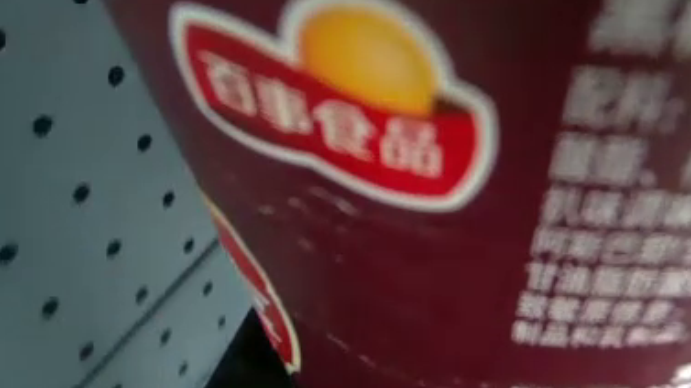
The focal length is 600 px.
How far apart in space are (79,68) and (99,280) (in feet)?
0.210

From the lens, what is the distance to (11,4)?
0.142 m

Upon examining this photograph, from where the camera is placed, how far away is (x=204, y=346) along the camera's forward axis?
0.821ft

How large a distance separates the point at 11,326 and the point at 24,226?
2.8 centimetres

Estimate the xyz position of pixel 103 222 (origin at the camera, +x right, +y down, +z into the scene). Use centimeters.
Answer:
(-6.8, 0.8, 18.5)

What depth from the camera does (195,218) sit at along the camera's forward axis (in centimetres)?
22.3

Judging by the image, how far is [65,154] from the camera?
0.544 feet

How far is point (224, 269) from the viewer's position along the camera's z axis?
9.89 inches

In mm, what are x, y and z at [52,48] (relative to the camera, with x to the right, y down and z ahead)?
(-67, -34, 154)

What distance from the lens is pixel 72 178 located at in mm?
171

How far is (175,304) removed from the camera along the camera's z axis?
227mm

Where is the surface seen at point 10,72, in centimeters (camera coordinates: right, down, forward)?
(-7.3, -2.7, 14.7)

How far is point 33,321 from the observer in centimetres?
17.3

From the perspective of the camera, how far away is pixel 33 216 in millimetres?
164

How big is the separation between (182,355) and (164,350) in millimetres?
13
